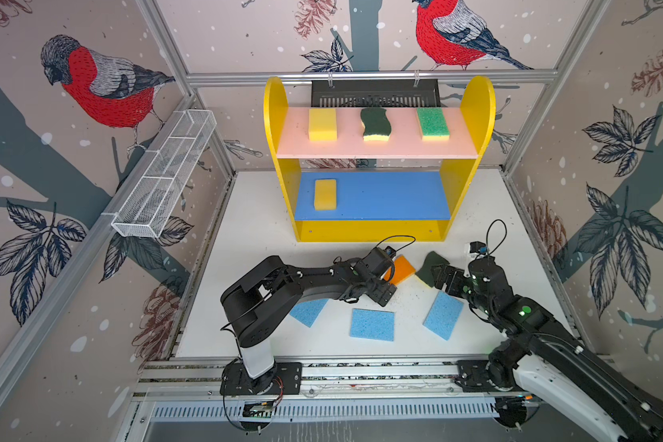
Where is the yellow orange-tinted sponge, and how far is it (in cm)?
(325, 189), 94.6 cm
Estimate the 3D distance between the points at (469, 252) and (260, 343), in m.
0.524
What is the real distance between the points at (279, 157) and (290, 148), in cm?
3.4
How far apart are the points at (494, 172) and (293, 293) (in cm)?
105.7
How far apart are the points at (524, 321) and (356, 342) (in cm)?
44.1
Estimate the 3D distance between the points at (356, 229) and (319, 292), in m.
0.489
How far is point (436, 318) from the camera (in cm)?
83.3
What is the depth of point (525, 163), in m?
1.177
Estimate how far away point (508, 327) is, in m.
0.559
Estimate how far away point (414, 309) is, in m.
0.863
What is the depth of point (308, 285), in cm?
51.8
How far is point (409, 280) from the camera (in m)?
0.919
